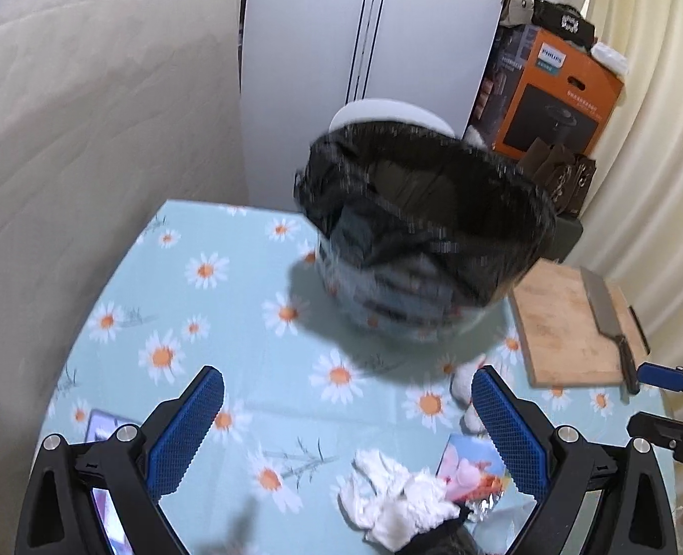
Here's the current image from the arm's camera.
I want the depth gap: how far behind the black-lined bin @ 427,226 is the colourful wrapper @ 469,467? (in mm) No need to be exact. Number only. 34
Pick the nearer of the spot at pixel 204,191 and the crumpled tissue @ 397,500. crumpled tissue @ 397,500
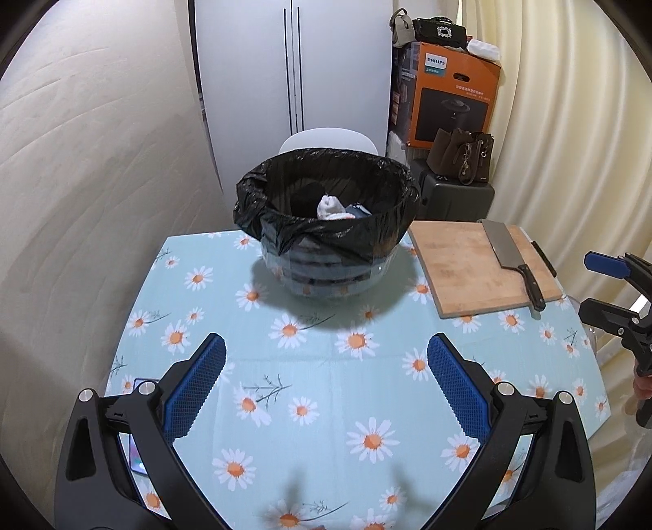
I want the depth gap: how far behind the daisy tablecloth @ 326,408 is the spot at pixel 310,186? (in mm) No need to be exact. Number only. 171
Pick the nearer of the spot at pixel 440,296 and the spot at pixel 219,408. spot at pixel 219,408
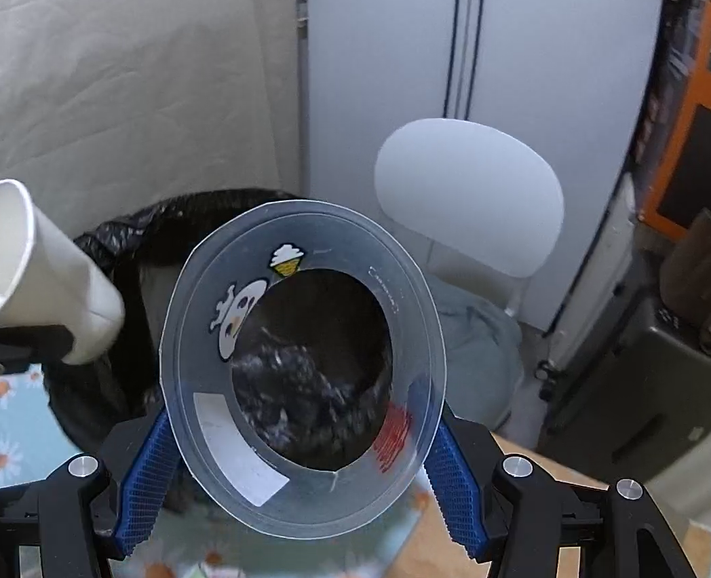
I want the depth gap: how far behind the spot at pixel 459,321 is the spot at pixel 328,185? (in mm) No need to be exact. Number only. 630
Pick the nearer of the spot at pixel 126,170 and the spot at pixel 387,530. spot at pixel 387,530
